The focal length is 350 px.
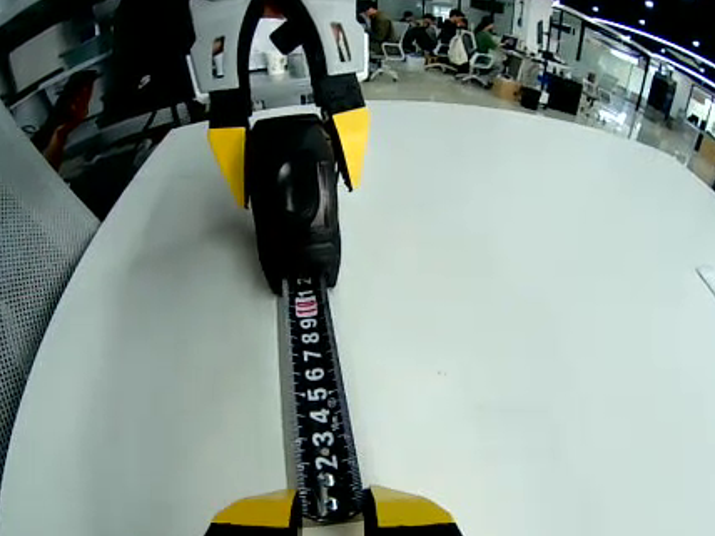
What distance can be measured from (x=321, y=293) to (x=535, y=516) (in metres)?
0.146

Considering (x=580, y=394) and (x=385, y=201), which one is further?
(x=385, y=201)

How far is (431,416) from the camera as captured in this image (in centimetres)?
14.1

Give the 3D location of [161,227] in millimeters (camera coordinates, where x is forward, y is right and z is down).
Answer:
(254, -156, -37)

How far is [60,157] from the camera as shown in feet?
2.341

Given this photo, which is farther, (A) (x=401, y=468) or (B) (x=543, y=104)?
(B) (x=543, y=104)

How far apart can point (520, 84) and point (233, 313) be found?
505.1cm

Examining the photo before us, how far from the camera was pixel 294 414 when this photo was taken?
129mm

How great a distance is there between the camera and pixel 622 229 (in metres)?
0.281

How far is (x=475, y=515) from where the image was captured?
0.107 m

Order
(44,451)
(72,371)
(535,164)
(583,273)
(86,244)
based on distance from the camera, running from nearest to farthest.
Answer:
(44,451) → (72,371) → (583,273) → (86,244) → (535,164)

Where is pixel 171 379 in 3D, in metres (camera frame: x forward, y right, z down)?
(0.149, -0.091, 0.052)

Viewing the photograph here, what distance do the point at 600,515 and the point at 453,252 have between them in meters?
0.177

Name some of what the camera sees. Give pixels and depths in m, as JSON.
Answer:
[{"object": "case", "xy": [289, 192], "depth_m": 0.165}, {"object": "blade", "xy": [319, 406], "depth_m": 0.132}]

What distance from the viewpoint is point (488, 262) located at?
22.3 centimetres

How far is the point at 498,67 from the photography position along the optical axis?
4.251 m

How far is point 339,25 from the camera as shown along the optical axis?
170 mm

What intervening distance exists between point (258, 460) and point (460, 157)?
0.342m
